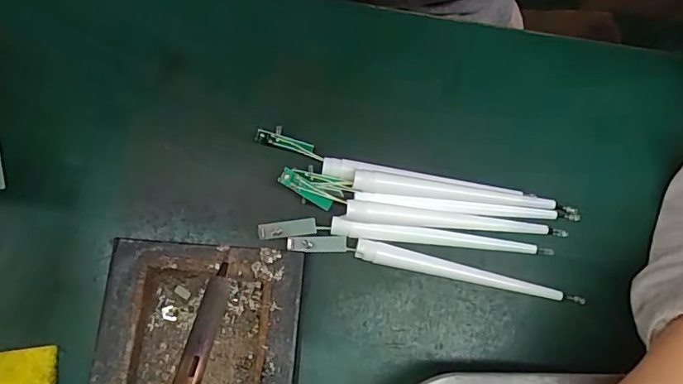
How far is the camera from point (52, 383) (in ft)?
0.793

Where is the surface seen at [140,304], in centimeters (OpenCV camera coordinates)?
(-10.2, 5.7, 24.4)

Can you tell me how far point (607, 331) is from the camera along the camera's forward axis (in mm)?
249

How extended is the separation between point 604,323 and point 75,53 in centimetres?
33.5

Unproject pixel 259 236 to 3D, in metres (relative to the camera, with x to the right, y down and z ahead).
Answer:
(-0.045, 0.024, 0.265)

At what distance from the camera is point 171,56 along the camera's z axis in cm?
28.9

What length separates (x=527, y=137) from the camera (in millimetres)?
318

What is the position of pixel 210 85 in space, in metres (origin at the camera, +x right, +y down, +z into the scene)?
(-0.078, -0.063, 0.285)

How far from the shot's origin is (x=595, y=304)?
257 millimetres

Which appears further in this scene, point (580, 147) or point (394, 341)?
point (580, 147)

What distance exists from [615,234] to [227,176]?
222mm

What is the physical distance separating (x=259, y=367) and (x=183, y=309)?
5.1 centimetres

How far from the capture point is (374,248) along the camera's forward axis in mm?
255

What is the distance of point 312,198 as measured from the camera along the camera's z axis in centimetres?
25.9

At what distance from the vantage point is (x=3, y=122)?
0.909 ft

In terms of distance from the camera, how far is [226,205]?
0.272 m

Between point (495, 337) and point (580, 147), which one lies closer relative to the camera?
point (495, 337)

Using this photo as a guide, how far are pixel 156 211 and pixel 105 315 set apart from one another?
0.196ft

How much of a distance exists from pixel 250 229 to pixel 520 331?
15.7 centimetres

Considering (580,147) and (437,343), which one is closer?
(437,343)
